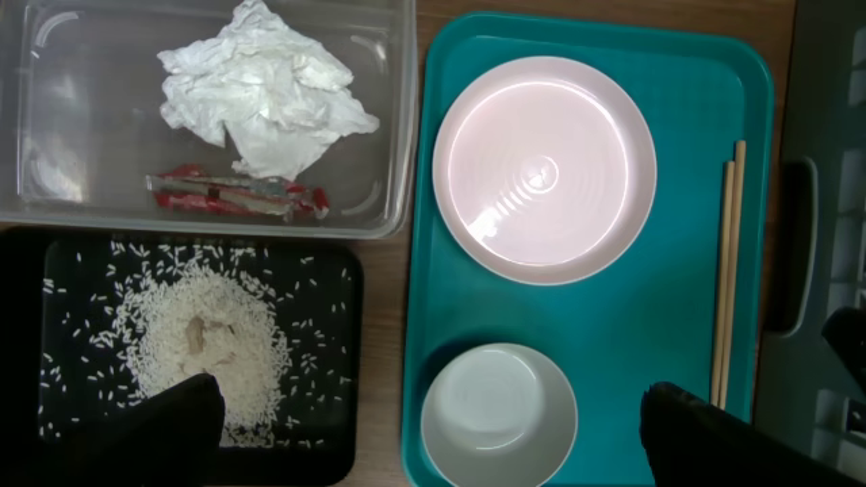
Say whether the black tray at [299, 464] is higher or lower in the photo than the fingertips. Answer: In the photo, the black tray at [299, 464] appears lower than the fingertips.
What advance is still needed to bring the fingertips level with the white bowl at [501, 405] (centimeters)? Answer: Looks like 20.7 cm.
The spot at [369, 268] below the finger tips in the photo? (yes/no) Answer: No.
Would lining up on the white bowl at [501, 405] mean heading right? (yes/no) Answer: yes
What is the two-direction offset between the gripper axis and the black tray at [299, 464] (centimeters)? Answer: Aligning the claw with the black tray at [299, 464] in the gripper's frame takes 11.2 cm to the left and 25.4 cm down.
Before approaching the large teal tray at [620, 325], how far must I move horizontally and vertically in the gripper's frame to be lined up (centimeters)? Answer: The gripper should go 16.5 cm to the right and 16.2 cm down.
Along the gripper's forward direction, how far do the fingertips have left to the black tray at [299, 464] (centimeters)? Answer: 17.6 cm in the pointing direction.
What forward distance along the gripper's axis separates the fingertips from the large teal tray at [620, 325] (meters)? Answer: 0.247 m from the fingertips.
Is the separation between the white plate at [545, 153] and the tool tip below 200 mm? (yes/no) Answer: no
